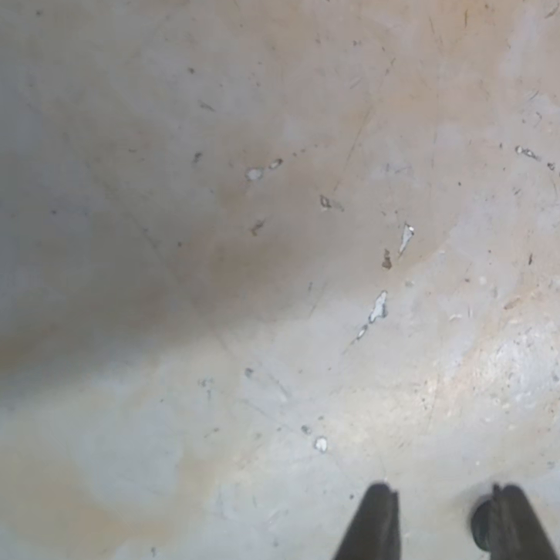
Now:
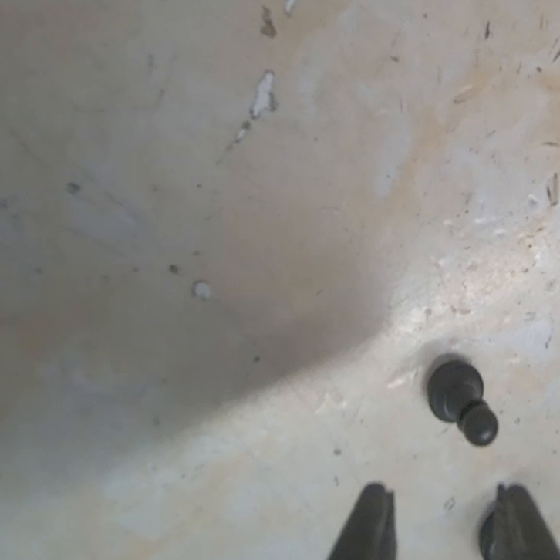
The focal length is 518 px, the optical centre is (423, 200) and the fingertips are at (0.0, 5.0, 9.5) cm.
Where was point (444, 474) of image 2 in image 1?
out of view
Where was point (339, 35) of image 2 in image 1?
[432, 266]
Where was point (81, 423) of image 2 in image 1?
[224, 544]
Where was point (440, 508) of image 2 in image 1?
out of view
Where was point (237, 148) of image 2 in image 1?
[357, 343]
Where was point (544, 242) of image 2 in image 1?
out of view
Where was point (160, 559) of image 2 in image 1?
out of view
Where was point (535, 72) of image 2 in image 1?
out of view
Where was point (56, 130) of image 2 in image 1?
[244, 333]
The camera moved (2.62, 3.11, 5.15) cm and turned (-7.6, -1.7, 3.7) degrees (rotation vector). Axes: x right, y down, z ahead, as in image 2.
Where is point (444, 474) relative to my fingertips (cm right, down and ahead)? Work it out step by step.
Match in image 1: out of view, so can't triangulate
Depth by eye ≈ 14.4 cm
Right of the camera ≈ 0.6 cm
Down from the camera ≈ 7.1 cm
Offset = (right, down, depth) − fingertips = (0.6, 7.1, 14.4) − (0.0, 5.0, 9.5) = (0.6, 2.1, 4.9) cm
Between the fingers? no
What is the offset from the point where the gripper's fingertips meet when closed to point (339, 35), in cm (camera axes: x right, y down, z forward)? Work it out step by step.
Match in image 1: (432, 266)
Lens distortion: small, but non-square pixels can throw off triangulation
Depth by eye ≈ 11.3 cm
Right of the camera ≈ -1.8 cm
Down from the camera ≈ -3.4 cm
Offset = (right, down, depth) − fingertips = (-1.8, -3.4, 11.3) − (0.0, 5.0, 9.5) = (-1.8, -8.4, 1.8) cm
Between the fingers? no
